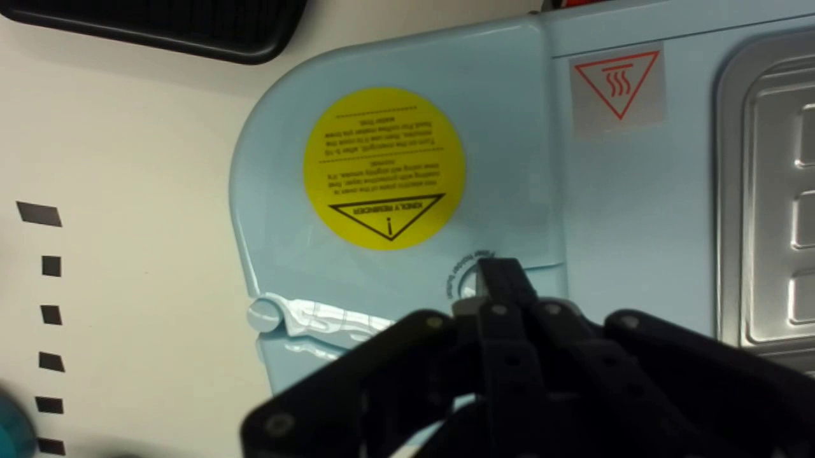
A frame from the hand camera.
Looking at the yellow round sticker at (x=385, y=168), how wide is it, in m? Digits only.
0.064
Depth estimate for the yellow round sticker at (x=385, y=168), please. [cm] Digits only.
18.4
